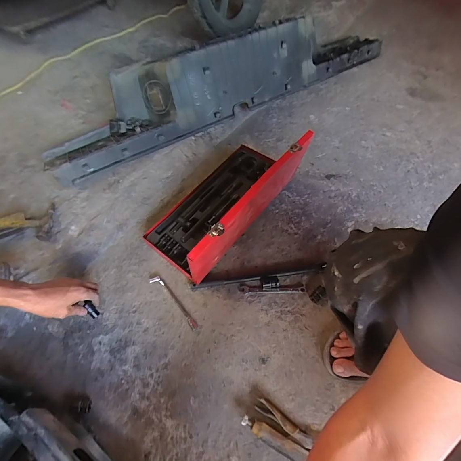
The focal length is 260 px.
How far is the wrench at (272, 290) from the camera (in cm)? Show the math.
Edge pixels: (238, 289), (305, 289)
Physical size across the view ≈ 16.4 cm
Size in the image = 305 − 238 = 67 px
Depth = focal length × physical size ÷ size in the image = 260 × 16.4 ÷ 67 = 63.6 cm
